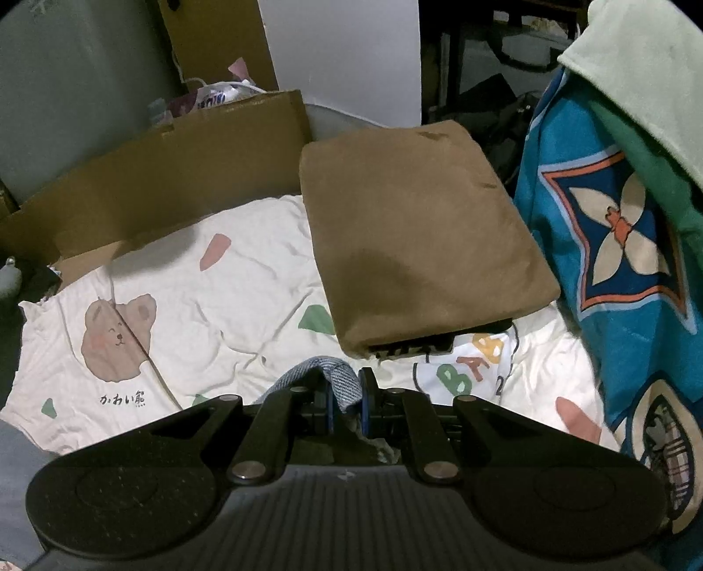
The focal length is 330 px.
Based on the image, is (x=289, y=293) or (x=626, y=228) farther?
(x=289, y=293)

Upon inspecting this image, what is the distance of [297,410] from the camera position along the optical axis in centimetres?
9.0

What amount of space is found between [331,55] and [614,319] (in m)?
0.509

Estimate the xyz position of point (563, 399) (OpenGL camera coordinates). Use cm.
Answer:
(25.6, -12.1, -32.4)

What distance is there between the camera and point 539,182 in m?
0.313

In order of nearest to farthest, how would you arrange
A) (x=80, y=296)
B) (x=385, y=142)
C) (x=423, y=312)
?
1. (x=423, y=312)
2. (x=385, y=142)
3. (x=80, y=296)

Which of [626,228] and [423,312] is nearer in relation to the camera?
[626,228]

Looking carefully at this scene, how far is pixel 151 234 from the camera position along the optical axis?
60.0cm

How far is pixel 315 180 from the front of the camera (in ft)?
1.307

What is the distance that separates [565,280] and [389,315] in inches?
8.53

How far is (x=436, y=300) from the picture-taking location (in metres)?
0.348

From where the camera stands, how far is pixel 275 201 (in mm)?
552

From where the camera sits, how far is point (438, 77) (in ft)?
1.925

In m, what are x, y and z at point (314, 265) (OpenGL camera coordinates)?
(-0.053, 0.048, -0.469)

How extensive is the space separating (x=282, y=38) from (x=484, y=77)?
45.6cm

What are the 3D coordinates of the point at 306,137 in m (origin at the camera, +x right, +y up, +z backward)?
(-0.073, 0.265, -0.489)

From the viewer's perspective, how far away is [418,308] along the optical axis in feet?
1.152

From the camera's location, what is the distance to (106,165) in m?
0.460

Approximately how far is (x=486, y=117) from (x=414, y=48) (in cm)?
18.2

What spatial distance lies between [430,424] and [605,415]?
37.8 cm

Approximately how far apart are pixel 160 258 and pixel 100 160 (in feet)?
0.792

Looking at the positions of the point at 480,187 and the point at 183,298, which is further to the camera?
the point at 183,298

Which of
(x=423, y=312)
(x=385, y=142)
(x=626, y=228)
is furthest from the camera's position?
(x=385, y=142)
